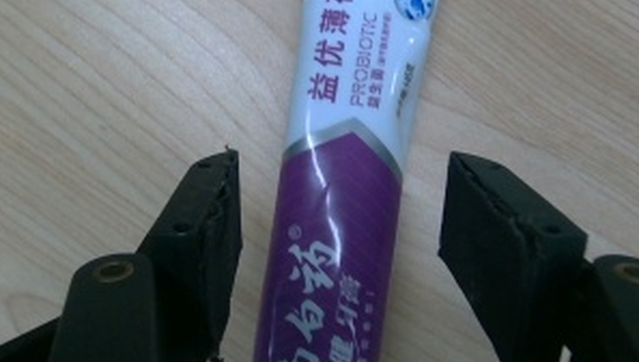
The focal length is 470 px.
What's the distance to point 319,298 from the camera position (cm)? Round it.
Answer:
Point 319,298 sits about 12 cm away.
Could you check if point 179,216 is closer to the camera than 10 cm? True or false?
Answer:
true
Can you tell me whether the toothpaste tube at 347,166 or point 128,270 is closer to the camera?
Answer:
Point 128,270 is closer to the camera.
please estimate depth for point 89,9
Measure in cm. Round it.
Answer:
Its depth is about 15 cm.
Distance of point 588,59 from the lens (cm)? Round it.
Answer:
Approximately 15 cm.
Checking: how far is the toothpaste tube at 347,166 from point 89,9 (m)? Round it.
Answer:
roughly 0.10 m
